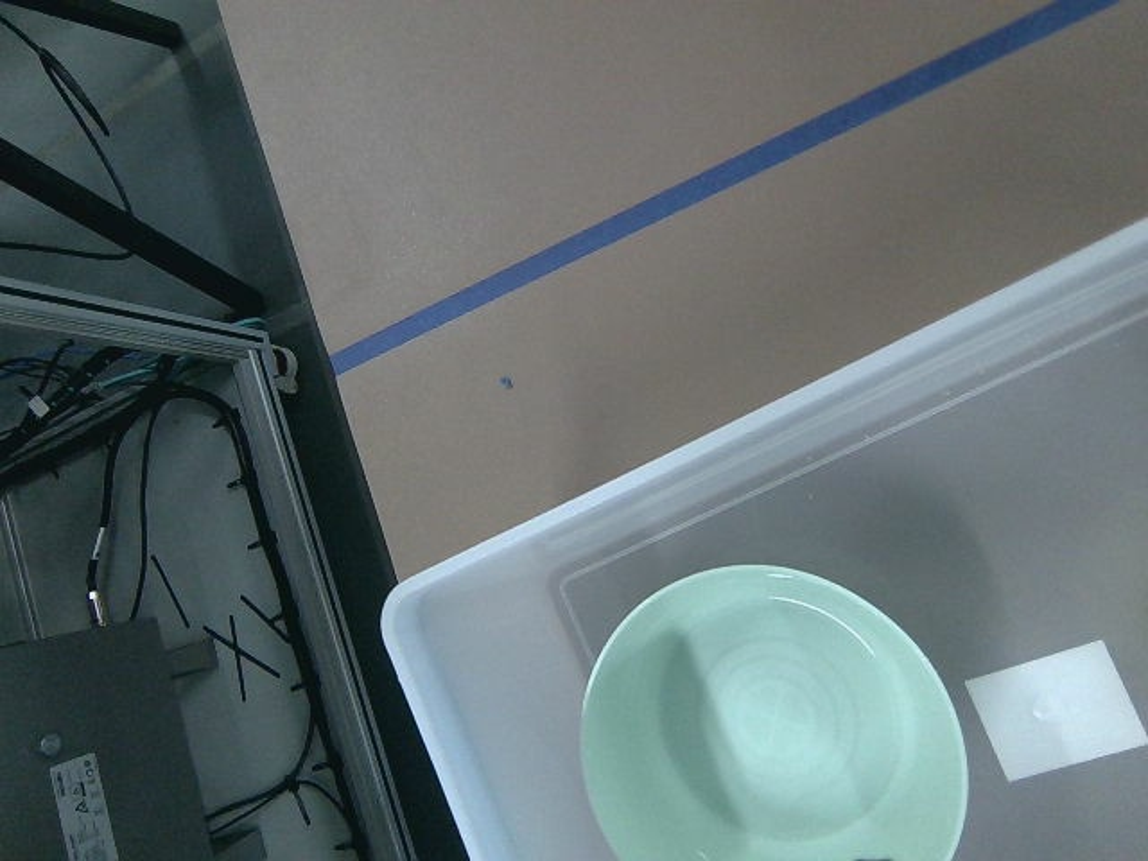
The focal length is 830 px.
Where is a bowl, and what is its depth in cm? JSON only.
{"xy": [766, 721], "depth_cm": 30.6}
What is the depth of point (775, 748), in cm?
30.5
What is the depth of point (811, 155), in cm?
30.9
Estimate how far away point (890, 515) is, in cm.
29.5
